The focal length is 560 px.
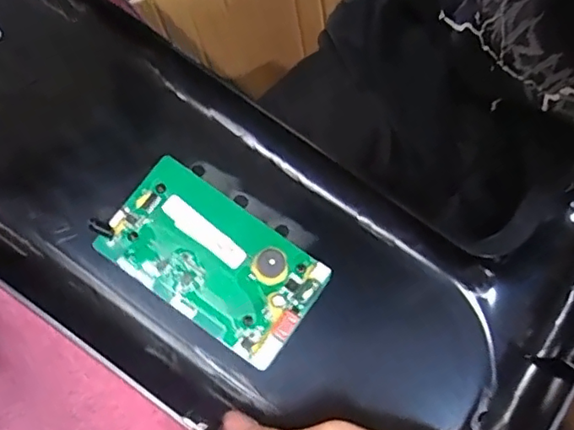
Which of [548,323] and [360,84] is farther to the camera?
[360,84]

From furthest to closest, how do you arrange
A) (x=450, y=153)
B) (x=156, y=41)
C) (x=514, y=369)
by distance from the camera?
(x=450, y=153)
(x=156, y=41)
(x=514, y=369)

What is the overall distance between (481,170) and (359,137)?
10.1 centimetres

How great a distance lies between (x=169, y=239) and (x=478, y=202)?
0.249m

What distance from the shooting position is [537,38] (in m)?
0.305

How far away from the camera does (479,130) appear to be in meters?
0.433

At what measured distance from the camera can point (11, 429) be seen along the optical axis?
0.931 feet

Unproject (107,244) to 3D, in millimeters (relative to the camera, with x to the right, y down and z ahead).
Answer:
(-90, 15, 287)

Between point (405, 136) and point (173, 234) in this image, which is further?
point (405, 136)

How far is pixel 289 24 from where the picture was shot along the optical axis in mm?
657

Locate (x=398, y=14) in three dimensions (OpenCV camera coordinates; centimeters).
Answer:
(9.1, -16.5, 45.7)

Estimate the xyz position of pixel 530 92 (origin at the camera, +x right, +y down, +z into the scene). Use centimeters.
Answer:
(14.9, -7.5, 33.7)

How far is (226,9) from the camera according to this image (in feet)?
1.988

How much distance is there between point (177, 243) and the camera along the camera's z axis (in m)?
0.287

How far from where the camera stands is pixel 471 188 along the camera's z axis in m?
0.430

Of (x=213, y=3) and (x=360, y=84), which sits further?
(x=213, y=3)

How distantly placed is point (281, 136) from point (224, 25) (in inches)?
14.91

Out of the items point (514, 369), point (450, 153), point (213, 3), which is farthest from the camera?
point (213, 3)

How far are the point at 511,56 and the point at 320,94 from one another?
0.178m

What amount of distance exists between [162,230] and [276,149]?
0.072 meters

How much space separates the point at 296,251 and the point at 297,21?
0.442 metres

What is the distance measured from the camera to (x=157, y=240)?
0.943 feet

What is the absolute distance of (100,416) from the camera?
28.5cm
